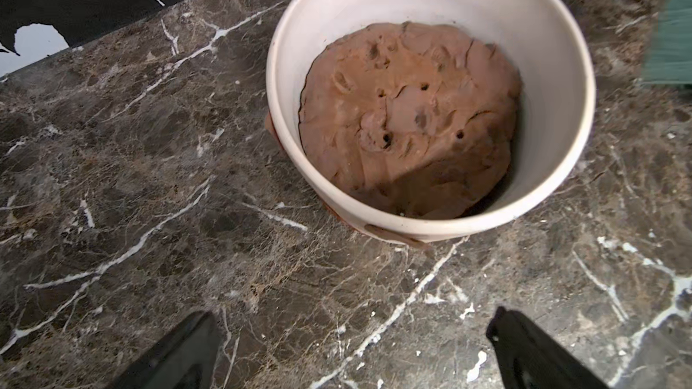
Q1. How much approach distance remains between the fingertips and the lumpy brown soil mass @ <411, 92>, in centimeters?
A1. 17.5 centimeters

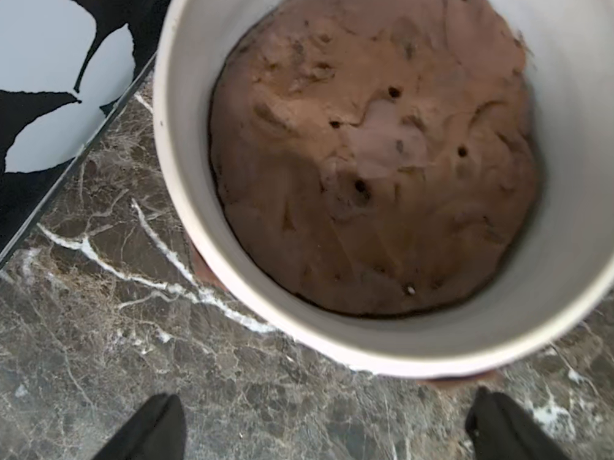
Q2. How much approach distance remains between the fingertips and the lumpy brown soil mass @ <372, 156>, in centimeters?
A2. 13.7 centimeters

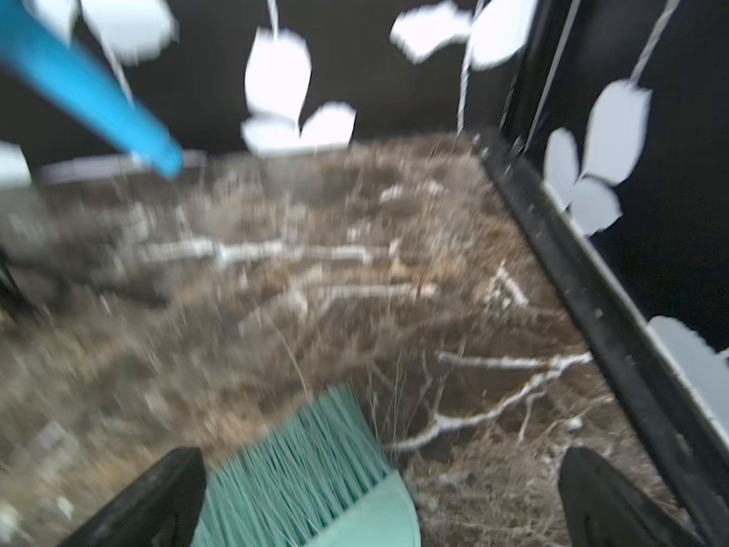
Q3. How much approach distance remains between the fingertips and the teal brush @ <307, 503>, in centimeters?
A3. 6.9 centimeters

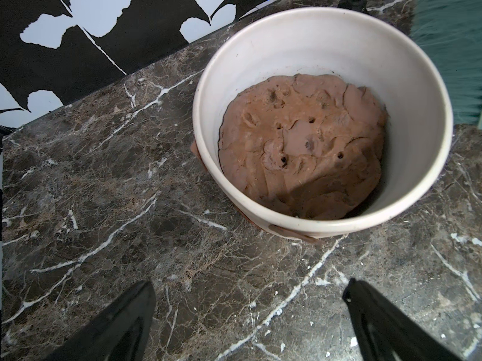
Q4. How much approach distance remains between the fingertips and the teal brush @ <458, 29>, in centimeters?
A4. 14.0 centimeters

